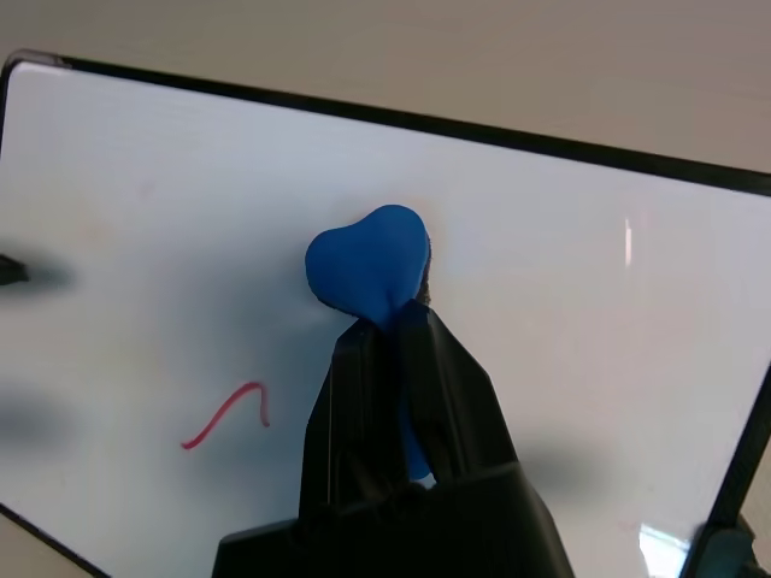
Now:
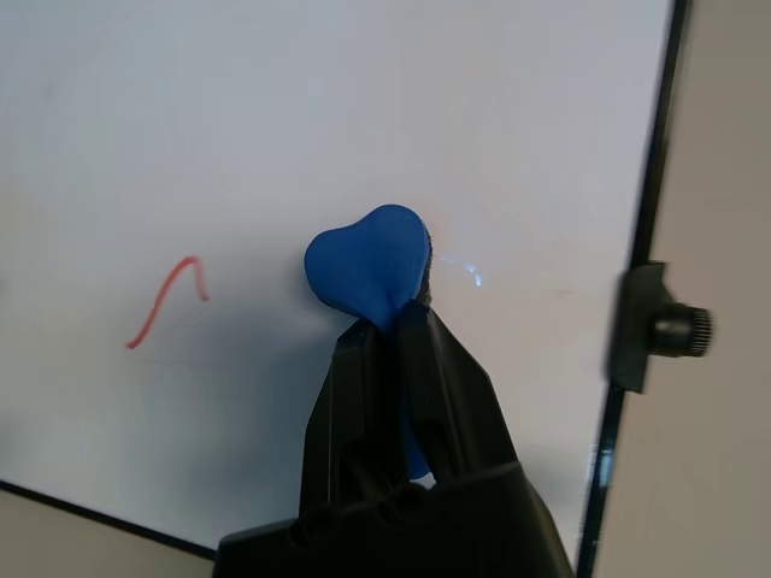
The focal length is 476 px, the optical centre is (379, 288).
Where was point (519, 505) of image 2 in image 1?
on the gripper
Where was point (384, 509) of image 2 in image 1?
on the gripper
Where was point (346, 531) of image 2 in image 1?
on the gripper
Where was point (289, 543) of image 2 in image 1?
on the gripper
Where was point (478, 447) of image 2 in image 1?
on the gripper
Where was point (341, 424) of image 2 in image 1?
on the gripper
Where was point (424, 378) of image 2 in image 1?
on the gripper
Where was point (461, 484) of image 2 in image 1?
on the gripper
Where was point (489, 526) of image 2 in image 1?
on the gripper
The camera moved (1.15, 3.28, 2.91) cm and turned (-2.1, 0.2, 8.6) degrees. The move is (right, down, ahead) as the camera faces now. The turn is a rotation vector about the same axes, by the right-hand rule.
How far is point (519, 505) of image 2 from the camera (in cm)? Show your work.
Match in image 1: it moves with the camera, so can't triangulate
Depth ≈ 6.3 cm
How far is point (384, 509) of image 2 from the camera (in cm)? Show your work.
Match in image 1: it moves with the camera, so can't triangulate
Depth ≈ 6.9 cm
